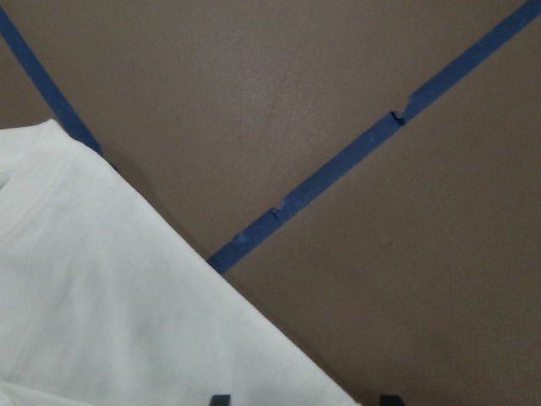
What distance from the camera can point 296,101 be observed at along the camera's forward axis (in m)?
0.199

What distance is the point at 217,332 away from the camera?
16.4cm

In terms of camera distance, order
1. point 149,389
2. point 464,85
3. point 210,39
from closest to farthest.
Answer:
point 149,389 < point 464,85 < point 210,39

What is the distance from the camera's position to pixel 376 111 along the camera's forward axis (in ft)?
0.624

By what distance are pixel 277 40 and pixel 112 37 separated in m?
0.100

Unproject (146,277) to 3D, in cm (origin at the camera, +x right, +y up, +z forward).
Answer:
(-5.7, -3.4, 17.8)

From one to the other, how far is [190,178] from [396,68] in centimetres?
11.7

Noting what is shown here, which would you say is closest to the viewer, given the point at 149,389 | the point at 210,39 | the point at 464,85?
the point at 149,389

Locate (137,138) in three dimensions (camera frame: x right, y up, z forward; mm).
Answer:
(-70, 33, 205)

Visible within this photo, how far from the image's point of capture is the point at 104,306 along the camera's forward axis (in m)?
0.177

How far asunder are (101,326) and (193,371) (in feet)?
0.157

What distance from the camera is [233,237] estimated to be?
179 millimetres

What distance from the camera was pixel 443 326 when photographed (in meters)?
0.154

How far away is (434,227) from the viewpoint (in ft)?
0.549

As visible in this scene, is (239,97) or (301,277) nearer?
(301,277)

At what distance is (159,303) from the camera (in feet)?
0.567

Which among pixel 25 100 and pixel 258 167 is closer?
pixel 258 167

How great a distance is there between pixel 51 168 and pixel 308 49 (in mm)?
148

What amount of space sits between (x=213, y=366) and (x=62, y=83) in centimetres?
17.9

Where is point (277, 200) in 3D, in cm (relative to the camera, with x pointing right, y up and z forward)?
(0.3, 0.1, 18.2)

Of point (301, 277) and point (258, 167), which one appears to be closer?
point (301, 277)

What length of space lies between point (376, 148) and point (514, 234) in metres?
0.068

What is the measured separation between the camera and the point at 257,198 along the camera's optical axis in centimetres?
18.4
